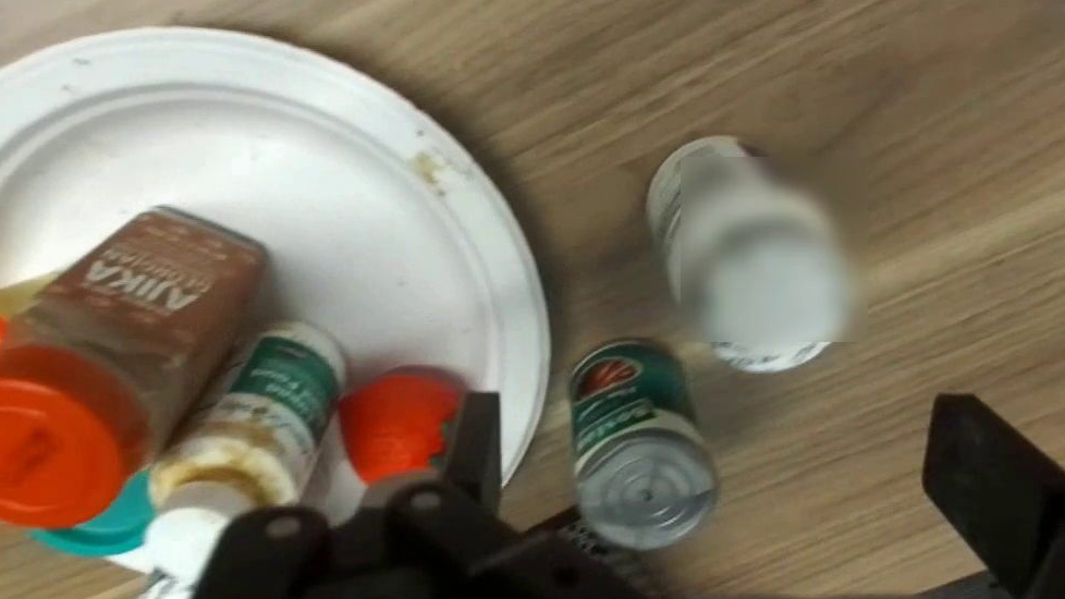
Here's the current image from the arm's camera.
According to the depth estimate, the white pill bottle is 7.9 inches from the camera.
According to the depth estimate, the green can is 10.4 inches from the camera.
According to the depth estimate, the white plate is 11.1 inches from the camera.
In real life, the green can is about 3.0 inches long.
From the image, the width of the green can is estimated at 1.7 inches.
